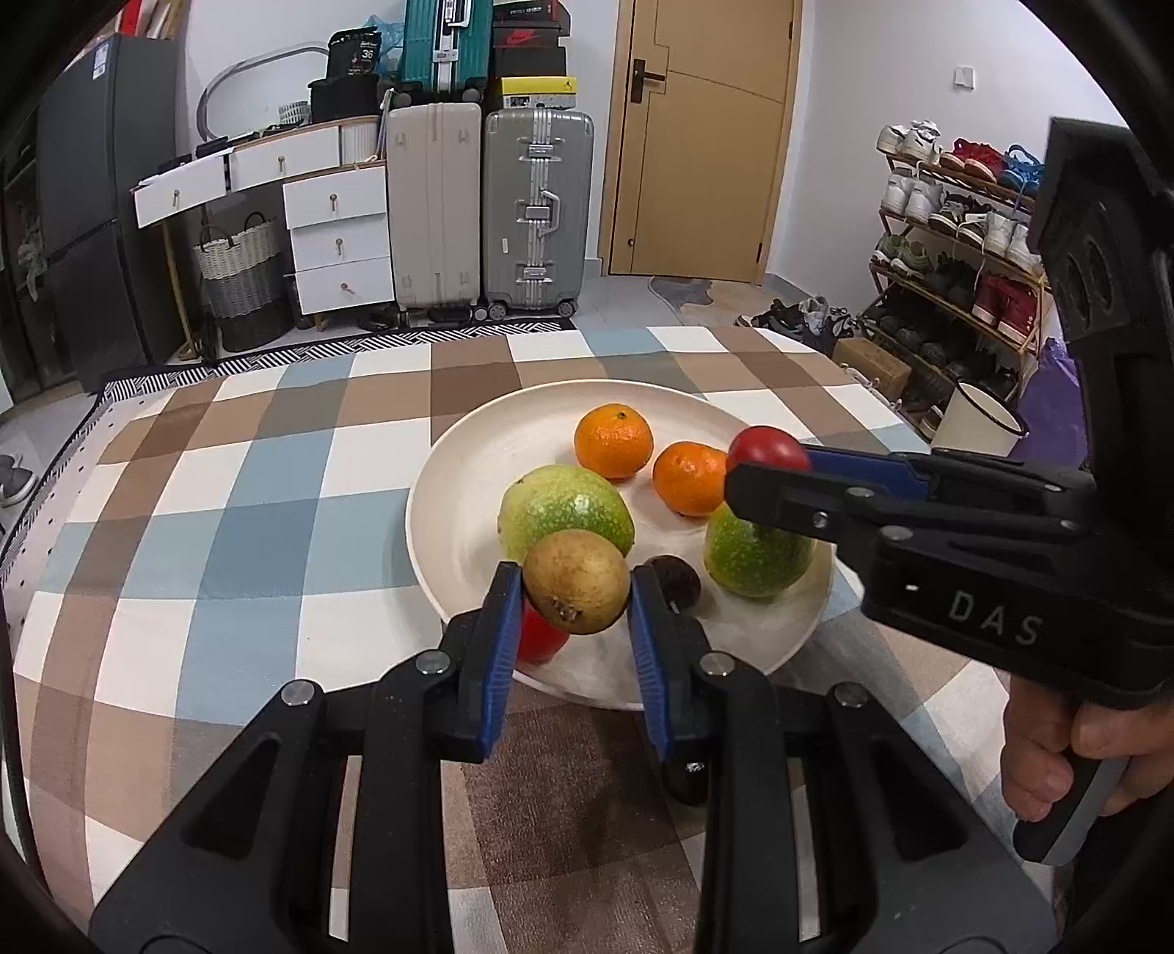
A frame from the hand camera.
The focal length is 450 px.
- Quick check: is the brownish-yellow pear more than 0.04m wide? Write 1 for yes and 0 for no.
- 0
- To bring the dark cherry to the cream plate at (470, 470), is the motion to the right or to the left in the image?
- Left
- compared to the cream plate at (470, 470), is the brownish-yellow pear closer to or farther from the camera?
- Closer
